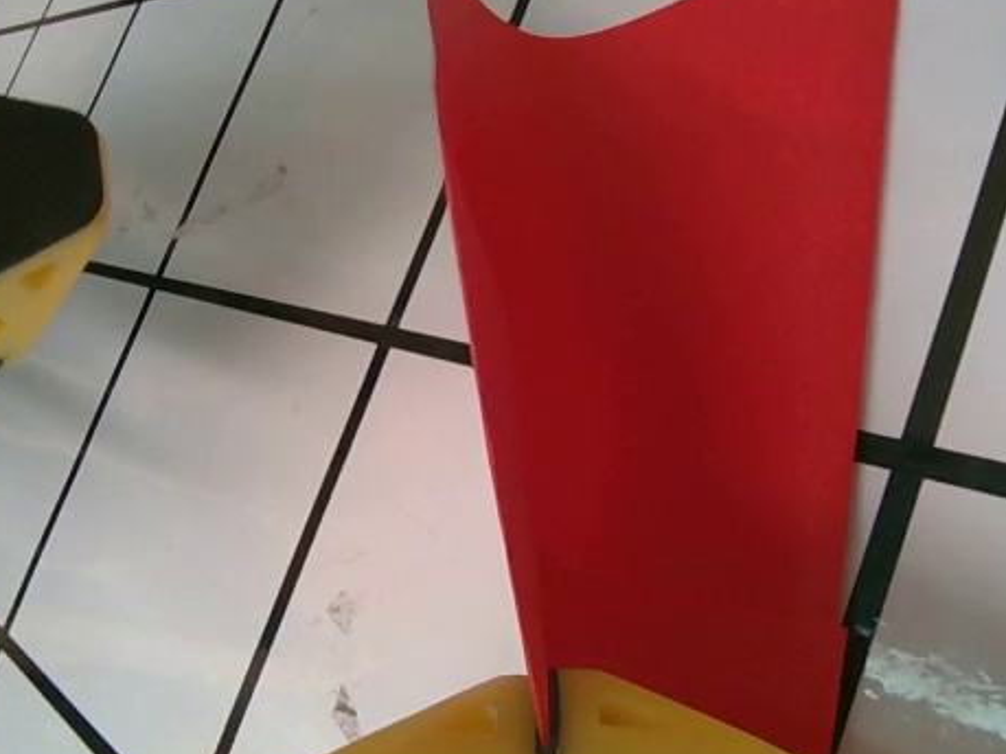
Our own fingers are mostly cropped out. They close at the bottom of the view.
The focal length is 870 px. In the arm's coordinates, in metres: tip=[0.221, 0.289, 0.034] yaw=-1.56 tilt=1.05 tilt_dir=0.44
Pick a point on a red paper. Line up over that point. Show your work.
Red paper: pixel (667, 176)
Going straight down, the gripper lands at: (661, 737)
Gap right in the picture ≈ 0.011 m
Gap up in the picture ≈ 0.083 m
Picture right, in the arm's axes = (cos(yaw), sin(yaw)) = (cos(-1.56), sin(-1.56)) = (0.011, -1.000)
Picture up, in the arm's axes = (-sin(yaw), cos(yaw)) = (1.000, 0.011)
Move = gap right × picture right + gap up × picture up = 0.011 × (0.011, -1.000) + 0.083 × (1.000, 0.011) = (0.083, -0.010) m
Goal = tip + move = (0.221, 0.289) + (0.083, -0.010) = (0.304, 0.279) m
Distance to move = √(0.083² + (-0.010)²) = 0.084 m
Lined up before the move (within 0.02 m)? 0.084 ≥ 0.02, so no
